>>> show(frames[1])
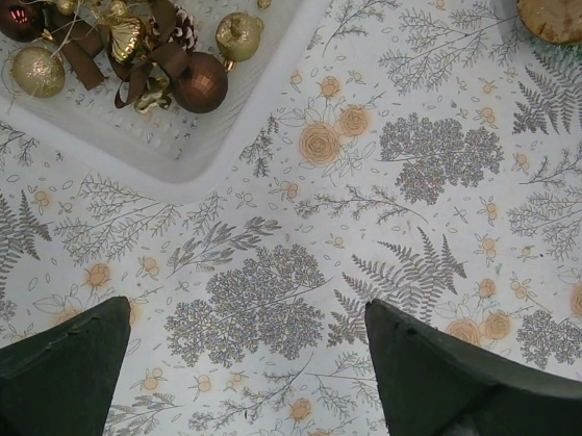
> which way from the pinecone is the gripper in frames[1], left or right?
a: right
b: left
a
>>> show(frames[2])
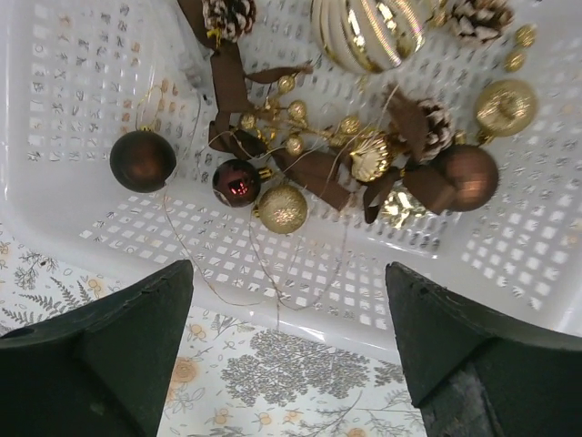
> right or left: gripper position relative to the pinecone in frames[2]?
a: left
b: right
a
